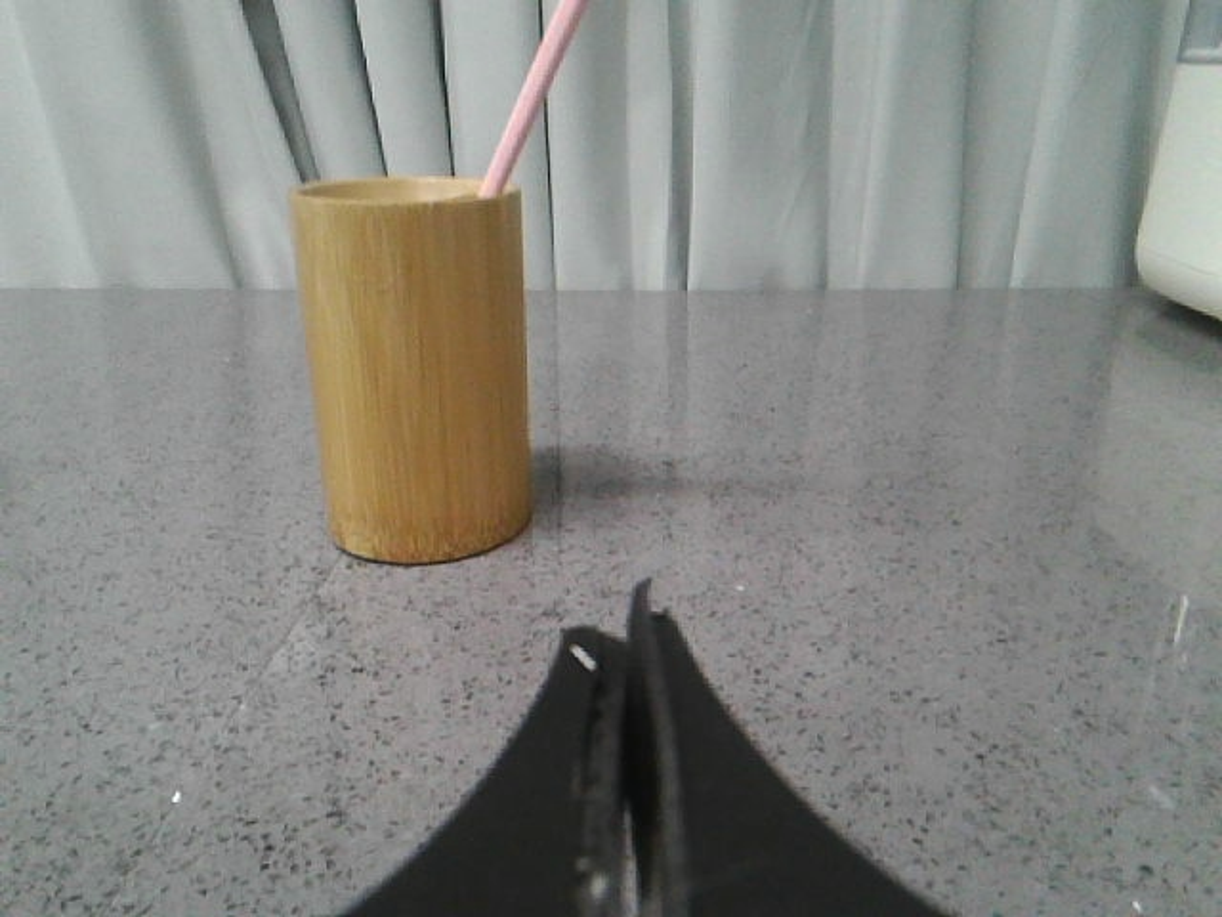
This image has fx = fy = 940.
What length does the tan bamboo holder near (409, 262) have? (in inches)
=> 5.9
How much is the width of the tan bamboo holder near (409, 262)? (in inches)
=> 3.0
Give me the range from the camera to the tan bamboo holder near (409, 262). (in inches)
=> 12.1
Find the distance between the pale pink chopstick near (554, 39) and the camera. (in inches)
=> 11.8
